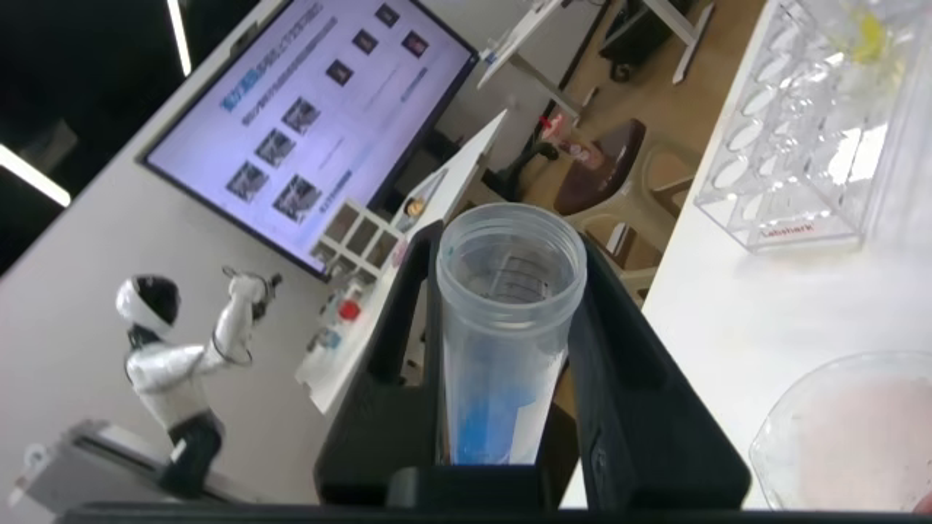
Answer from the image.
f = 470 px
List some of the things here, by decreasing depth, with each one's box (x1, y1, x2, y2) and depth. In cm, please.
- large display screen: [144, 0, 476, 274]; 283.7 cm
- black suitcase: [599, 0, 693, 82]; 265.6 cm
- white rack: [312, 199, 403, 282]; 185.6 cm
- red bottle cap: [338, 300, 361, 320]; 177.8 cm
- white table: [296, 111, 507, 415]; 155.1 cm
- white humanoid robot: [116, 268, 281, 498]; 146.6 cm
- brown chair: [553, 119, 700, 303]; 124.3 cm
- white table: [642, 0, 932, 460]; 34.7 cm
- clear petri dish: [750, 351, 932, 511]; 16.6 cm

